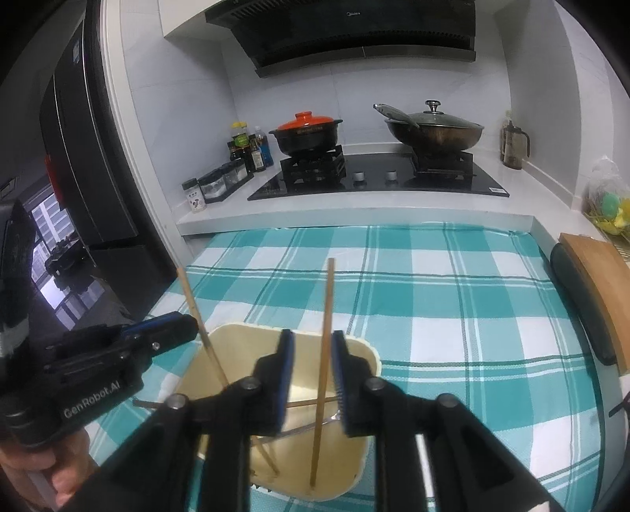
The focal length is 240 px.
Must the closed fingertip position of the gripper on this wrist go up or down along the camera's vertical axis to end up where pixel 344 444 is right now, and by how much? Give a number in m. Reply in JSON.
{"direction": "down", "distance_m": 0.149}

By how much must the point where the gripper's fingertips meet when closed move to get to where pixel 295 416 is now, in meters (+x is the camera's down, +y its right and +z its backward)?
(0.134, -0.019, -0.119)

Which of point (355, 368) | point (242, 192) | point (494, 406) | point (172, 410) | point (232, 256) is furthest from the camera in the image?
point (242, 192)

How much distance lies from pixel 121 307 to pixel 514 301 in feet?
7.53

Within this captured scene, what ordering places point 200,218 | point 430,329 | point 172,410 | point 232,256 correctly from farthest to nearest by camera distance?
1. point 200,218
2. point 232,256
3. point 430,329
4. point 172,410

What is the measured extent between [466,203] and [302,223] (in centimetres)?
40.2

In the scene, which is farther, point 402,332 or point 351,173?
point 351,173

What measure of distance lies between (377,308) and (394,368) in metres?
0.11

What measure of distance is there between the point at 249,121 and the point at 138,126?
60.3cm

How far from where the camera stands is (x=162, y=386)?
30.5cm

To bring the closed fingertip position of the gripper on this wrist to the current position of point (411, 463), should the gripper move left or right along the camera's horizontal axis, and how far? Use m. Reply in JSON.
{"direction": "right", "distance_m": 0.025}

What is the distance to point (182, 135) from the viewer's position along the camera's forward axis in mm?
673

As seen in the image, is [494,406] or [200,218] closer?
[494,406]

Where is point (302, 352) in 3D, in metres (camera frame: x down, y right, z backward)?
(0.072, -0.007, -0.209)

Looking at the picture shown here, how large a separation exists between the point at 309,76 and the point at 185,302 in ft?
3.22

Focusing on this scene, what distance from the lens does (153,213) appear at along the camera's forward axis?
24.57 inches

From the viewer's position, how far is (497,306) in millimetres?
297

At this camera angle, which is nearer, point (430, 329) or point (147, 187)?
point (430, 329)

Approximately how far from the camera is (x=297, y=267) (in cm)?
47.9

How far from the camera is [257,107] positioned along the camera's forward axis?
915 millimetres

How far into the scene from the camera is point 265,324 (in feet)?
1.25

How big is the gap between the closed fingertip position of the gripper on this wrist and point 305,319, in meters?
0.25

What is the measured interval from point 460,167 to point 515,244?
1.024ft

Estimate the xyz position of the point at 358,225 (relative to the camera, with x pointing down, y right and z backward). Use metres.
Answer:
(-0.107, 0.110, -0.545)

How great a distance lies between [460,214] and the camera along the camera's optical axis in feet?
1.47

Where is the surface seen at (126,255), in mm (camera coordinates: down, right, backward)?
(-72, -811, -840)

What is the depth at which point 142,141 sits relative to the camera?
0.52 metres
